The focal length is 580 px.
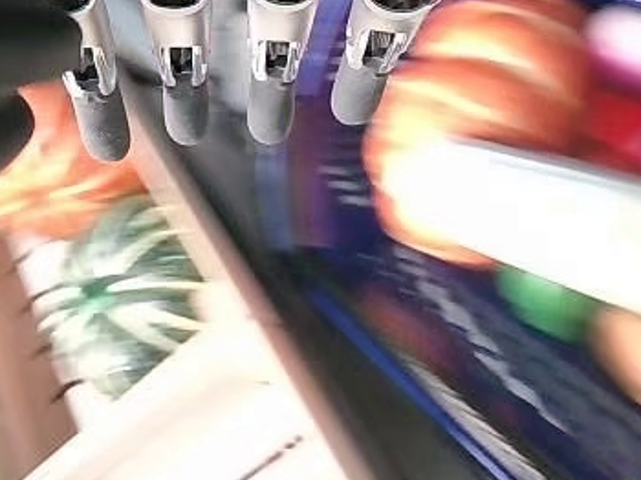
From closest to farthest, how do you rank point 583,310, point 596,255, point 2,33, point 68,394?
point 2,33 → point 596,255 → point 583,310 → point 68,394

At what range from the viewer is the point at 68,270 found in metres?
0.621

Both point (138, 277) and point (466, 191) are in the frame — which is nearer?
point (466, 191)

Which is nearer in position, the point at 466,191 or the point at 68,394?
the point at 466,191

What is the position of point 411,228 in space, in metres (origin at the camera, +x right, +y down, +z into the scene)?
(0.071, -0.009, 0.490)

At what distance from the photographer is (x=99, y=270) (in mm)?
586

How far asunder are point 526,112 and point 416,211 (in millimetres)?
111

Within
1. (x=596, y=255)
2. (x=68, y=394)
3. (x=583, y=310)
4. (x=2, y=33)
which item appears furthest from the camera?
(x=68, y=394)

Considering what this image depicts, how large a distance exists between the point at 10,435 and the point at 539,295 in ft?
2.013

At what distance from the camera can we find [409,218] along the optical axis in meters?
0.481

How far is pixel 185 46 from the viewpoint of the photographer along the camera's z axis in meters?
0.146

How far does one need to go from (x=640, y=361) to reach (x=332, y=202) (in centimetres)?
29.9

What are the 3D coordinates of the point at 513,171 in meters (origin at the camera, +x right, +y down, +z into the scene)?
(0.129, -0.046, 0.429)

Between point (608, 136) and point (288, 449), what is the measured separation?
41.3 cm

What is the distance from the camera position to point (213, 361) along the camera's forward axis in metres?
0.527

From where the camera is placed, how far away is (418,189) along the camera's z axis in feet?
1.514

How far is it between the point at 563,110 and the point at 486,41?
0.082 m

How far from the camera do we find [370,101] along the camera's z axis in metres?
0.177

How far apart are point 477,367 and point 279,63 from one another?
0.400 metres

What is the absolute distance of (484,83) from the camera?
49.2 centimetres

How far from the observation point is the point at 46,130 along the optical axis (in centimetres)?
59.1

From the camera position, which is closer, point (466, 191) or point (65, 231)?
point (466, 191)

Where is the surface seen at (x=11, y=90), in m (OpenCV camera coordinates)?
(-0.033, -0.016, 0.060)
